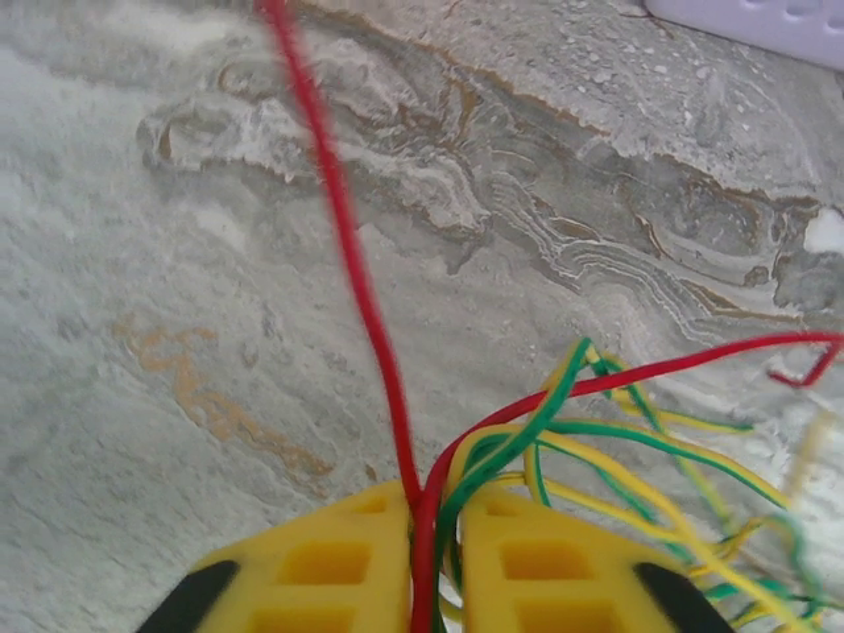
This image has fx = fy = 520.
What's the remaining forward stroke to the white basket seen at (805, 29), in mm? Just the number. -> 126
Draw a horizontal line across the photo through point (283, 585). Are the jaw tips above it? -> yes
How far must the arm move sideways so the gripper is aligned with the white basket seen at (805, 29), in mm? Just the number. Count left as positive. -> -121
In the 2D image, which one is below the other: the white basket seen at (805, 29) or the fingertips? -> the fingertips
